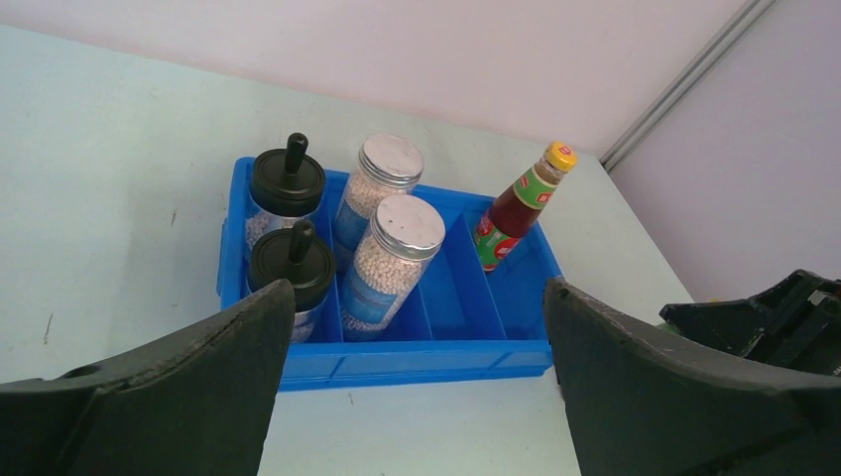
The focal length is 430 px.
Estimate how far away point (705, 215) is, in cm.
77.5
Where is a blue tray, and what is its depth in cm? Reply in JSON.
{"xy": [471, 304], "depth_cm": 47.4}
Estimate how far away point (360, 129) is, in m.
0.638
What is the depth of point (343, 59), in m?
0.620
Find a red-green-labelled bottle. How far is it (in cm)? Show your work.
Location: (506, 222)
Opposite edges: (479, 256), (567, 146)
Span in the image = sqrt((567 - 479)**2 + (256 - 146)**2) = 141 px
Real span ~ 15.8 cm
Distance = focal length * real span / span in the image = 430 * 15.8 / 141 = 48.2 cm
